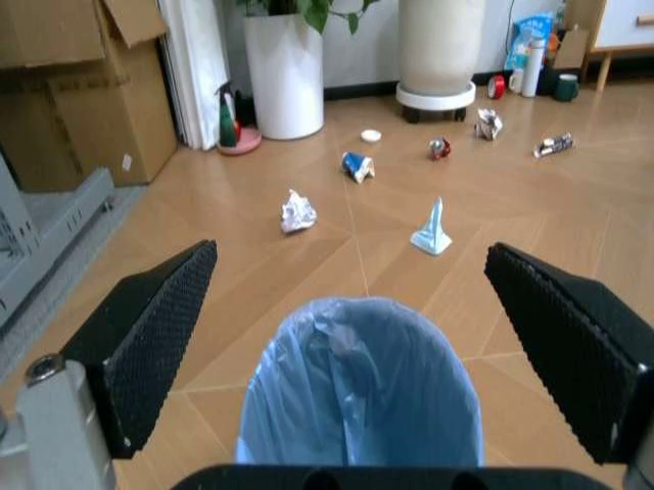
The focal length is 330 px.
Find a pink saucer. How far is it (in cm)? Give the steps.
Pixel: (250, 137)
Opposite edges: (225, 154), (259, 131)
Span in the image = sqrt((259 - 225)**2 + (154 - 131)**2) = 41 px
True span ~ 20.4 cm
Distance = focal length * true span / span in the image = 330 * 20.4 / 41 = 164.2 cm
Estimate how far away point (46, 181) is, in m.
1.33
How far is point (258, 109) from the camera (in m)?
1.59
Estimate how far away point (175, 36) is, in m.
1.40
